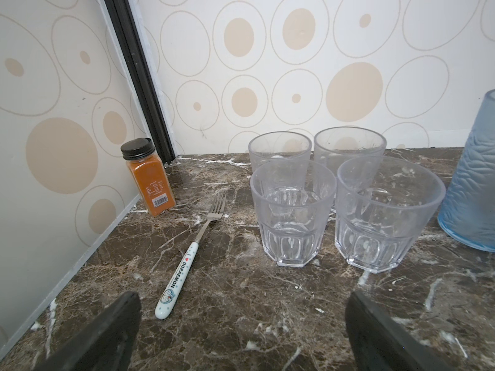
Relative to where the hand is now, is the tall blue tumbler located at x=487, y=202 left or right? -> right
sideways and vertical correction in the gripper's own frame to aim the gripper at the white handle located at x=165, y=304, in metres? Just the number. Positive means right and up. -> [-0.07, -0.10]
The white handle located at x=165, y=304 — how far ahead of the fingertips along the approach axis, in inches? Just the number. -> 3
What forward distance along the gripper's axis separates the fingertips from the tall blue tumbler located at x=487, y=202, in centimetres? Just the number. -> 11
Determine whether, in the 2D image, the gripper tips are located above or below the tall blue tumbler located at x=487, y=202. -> below
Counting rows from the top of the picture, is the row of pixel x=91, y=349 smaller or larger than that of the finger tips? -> larger
